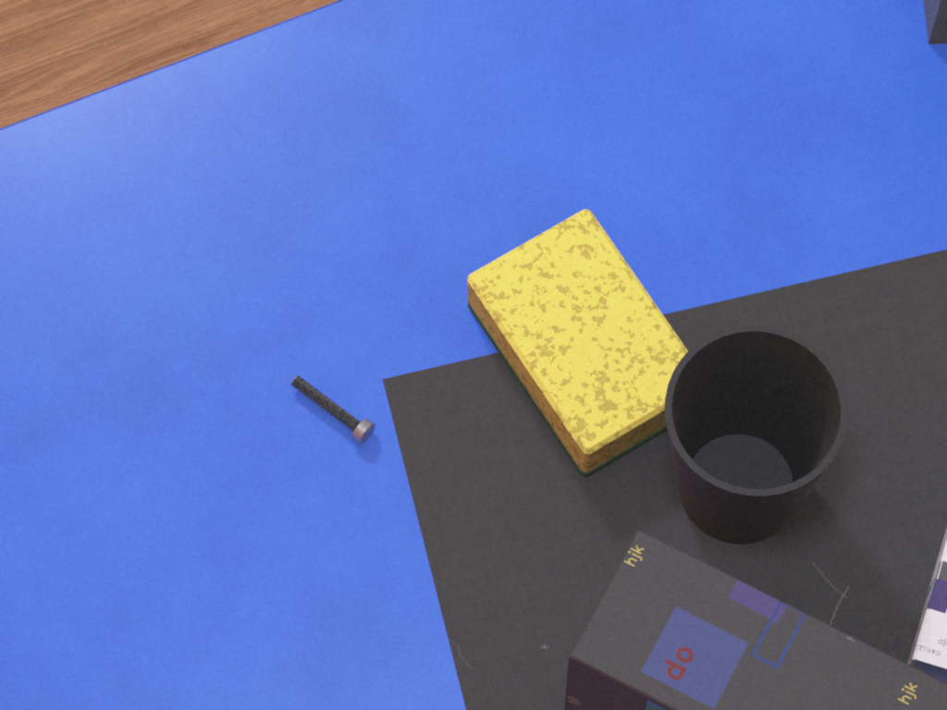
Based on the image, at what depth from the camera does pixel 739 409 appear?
1404 mm

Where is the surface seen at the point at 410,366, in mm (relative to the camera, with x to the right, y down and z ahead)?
(-29, 5, 1443)

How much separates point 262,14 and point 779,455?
113.1 centimetres

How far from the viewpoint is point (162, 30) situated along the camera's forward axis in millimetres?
2463

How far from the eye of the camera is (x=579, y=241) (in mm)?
1428

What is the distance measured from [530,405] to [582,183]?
113 mm

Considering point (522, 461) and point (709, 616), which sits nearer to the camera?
point (709, 616)

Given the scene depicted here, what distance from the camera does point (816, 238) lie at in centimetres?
146.5

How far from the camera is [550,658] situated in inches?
54.76

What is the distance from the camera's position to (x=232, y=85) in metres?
1.495

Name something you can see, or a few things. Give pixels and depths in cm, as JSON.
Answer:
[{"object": "sponge", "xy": [580, 339], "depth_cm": 141.0}]

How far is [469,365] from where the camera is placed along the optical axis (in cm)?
144.2

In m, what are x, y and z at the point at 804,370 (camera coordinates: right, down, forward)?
(0.140, 0.006, 1.354)

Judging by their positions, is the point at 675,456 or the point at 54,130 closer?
the point at 675,456

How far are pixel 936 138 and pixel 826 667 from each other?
0.372 metres

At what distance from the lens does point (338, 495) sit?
142.0 centimetres

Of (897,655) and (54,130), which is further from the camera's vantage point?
(54,130)

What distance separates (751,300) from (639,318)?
0.218 ft
